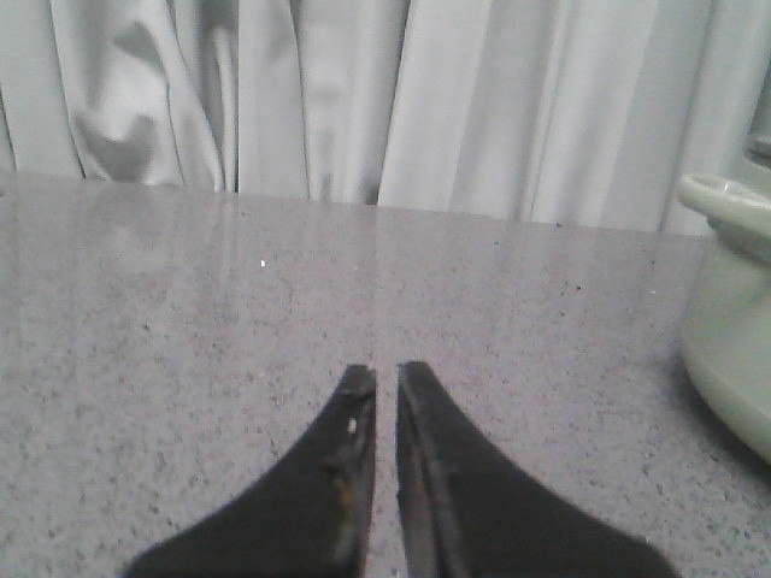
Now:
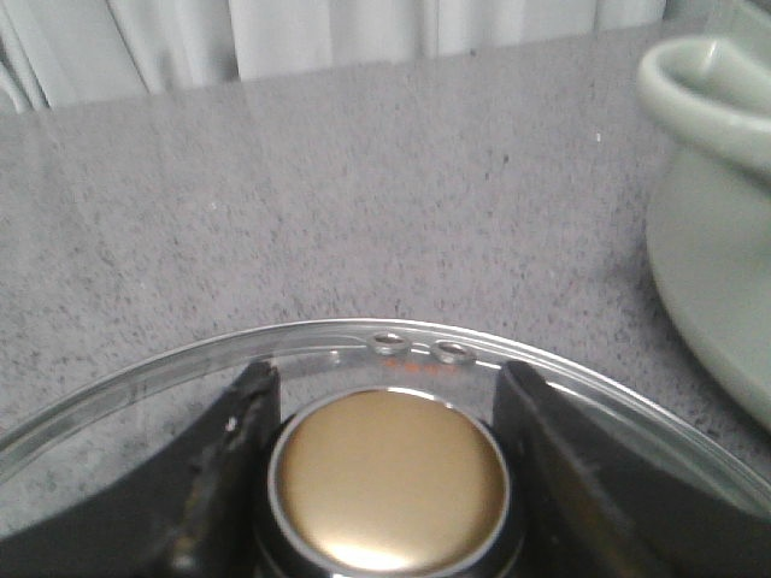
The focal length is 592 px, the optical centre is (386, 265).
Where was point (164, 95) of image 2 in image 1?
[319, 203]
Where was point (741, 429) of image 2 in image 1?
[737, 460]
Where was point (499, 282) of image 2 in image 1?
[565, 350]
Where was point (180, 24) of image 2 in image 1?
[347, 157]
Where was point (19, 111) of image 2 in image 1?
[216, 190]
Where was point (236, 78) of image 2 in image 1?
[374, 203]
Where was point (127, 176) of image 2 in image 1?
[293, 240]
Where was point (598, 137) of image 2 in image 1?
[653, 291]
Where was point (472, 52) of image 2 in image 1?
[558, 224]
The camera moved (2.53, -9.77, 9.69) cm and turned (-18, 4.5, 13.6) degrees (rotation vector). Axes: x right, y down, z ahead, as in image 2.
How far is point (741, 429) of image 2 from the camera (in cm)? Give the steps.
In image 1: (737, 460)
Lens distortion: small
Without the rotation = (737, 460) rotated by (18, -4.5, -13.6) degrees = (680, 190)
Parallax in y = 190 - 429 = -239 px
Pixels from centre = 190 - 265 = -75 px
Depth = (focal length · move down - pixels from centre · move ahead) / parallax = (592 · (-9.77) - (-75) · 9.69) / (-239) = (-5783.84 - (-726.75)) / (-239) = -5057.09 / (-239) = 21.2 cm
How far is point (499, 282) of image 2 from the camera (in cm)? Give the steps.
In image 1: (565, 350)
Lens distortion: small
Without the rotation = (565, 350) rotated by (18, -4.5, -13.6) degrees = (510, 125)
Parallax in y = 125 - 282 = -157 px
Pixels from centre = 125 - 265 = -140 px
Depth = (focal length · move down - pixels from centre · move ahead) / parallax = (592 · (-9.77) - (-140) · 9.69) / (-157) = (-5783.84 - (-1356.6)) / (-157) = -4427.24 / (-157) = 28.2 cm
